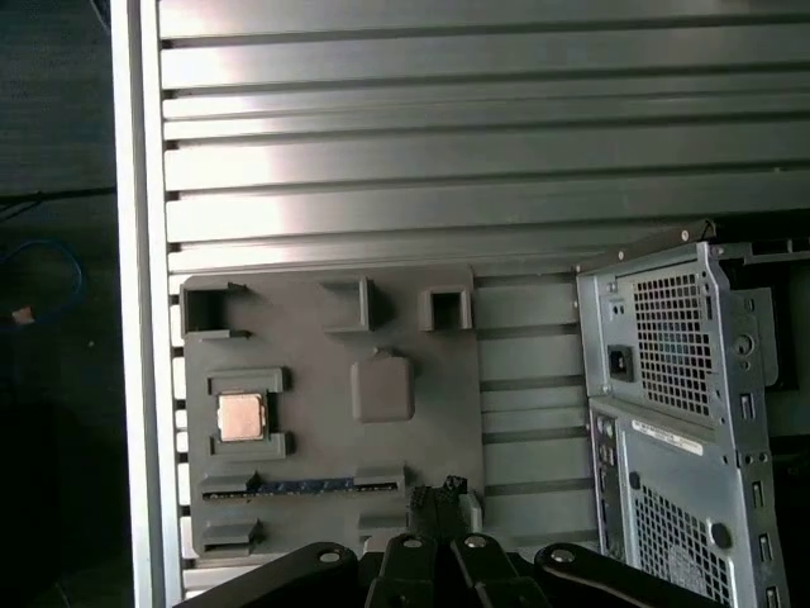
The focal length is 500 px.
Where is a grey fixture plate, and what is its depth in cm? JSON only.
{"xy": [418, 443], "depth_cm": 37.5}
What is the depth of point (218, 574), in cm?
37.6
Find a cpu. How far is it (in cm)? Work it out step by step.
Pixel: (239, 416)
Opposite edges: (241, 394), (241, 440)
Apparent span = 440 - 394 = 46 px
Actual span: about 3.3 cm
Distance = focal length * actual span / apparent span = 500 * 3.3 / 46 = 35.9 cm
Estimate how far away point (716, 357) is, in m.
0.220
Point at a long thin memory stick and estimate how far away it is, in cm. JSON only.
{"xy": [303, 484], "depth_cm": 36.7}
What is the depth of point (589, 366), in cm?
37.6
